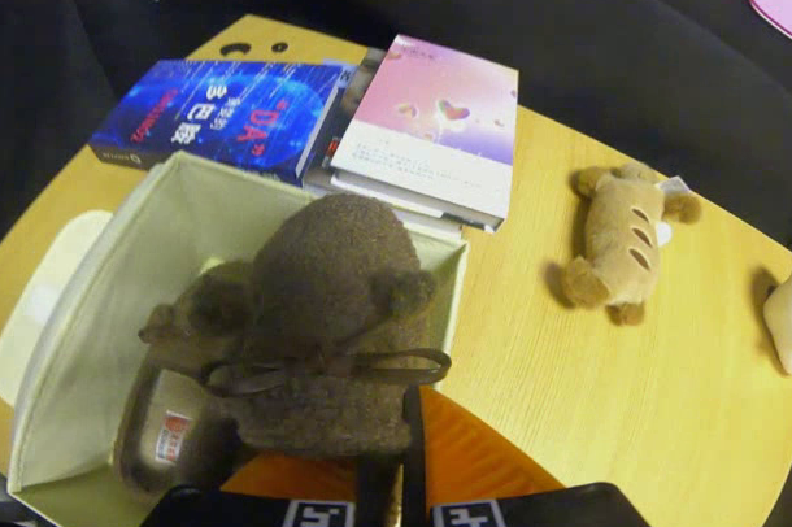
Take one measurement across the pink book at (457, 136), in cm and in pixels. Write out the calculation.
Real size ≈ 15.7 cm
Endpoints: (356, 108), (513, 152)
Size in the image = √((513 − 356)² + (152 − 108)²) = 163 px
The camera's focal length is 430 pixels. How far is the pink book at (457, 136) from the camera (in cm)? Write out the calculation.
Distance = focal length × real size ÷ size in the image = 430 × 15.7 ÷ 163 = 41.4 cm
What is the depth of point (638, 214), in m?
0.426
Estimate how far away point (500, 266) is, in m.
0.427
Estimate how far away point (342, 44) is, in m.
0.630
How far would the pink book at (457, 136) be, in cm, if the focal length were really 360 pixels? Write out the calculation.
Distance = focal length × real size ÷ size in the image = 360 × 15.7 ÷ 163 = 34.7 cm
